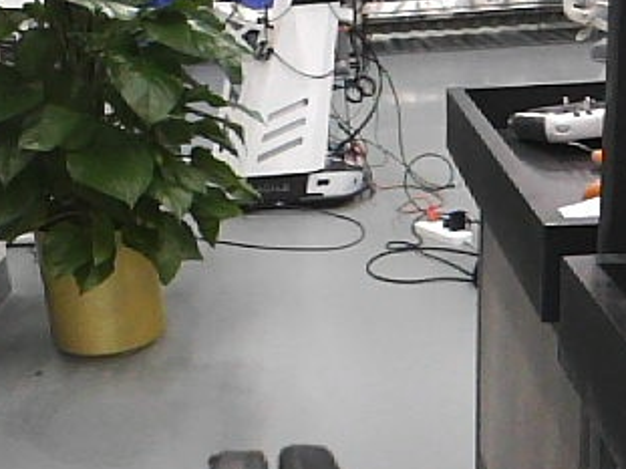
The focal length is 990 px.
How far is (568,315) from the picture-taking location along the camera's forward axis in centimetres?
87.3

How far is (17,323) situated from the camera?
108.37 inches

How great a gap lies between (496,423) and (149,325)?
3.839 feet

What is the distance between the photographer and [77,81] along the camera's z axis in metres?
2.236

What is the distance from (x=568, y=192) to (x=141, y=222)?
4.168ft

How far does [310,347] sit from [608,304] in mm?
1762

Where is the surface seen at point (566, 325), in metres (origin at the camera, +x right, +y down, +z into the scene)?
(0.220, 0.080, 0.880)

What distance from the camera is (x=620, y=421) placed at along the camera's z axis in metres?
0.736

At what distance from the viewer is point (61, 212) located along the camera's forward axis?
2319 millimetres

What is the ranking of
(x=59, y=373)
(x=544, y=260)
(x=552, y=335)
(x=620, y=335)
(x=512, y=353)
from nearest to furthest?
(x=620, y=335), (x=544, y=260), (x=552, y=335), (x=512, y=353), (x=59, y=373)

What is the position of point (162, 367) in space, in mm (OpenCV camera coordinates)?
(-373, 329, 2427)

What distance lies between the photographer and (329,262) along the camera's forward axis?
3128 millimetres

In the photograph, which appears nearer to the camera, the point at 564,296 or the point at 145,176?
the point at 564,296

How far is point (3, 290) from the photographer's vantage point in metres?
2.891

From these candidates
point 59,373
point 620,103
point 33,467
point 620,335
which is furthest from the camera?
point 59,373

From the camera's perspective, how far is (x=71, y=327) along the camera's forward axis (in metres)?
2.447

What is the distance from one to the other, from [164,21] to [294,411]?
35.76 inches

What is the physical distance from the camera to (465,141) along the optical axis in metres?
1.484

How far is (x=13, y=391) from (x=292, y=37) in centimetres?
174.3

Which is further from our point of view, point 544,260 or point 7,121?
point 7,121

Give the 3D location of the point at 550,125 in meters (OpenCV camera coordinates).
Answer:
(0.341, -0.156, 1.468)

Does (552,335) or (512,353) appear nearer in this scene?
(552,335)

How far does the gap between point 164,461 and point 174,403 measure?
254mm
